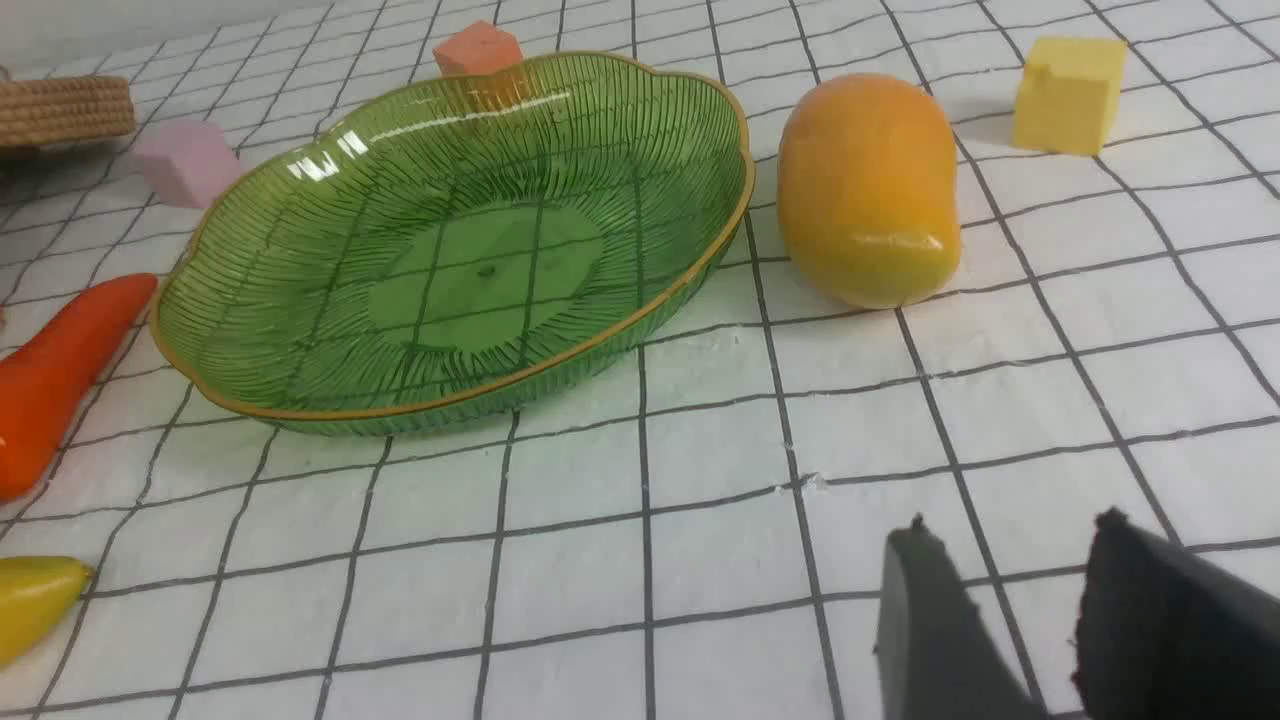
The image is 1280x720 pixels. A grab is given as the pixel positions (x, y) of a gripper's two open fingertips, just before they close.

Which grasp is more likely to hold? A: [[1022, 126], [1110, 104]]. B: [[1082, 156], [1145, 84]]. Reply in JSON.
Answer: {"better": "B", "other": "too_narrow"}

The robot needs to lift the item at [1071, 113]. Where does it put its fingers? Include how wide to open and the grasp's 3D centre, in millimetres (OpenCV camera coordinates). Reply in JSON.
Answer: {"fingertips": [[996, 107], [1148, 120]], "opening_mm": 59, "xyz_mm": [171, -110, 380]}

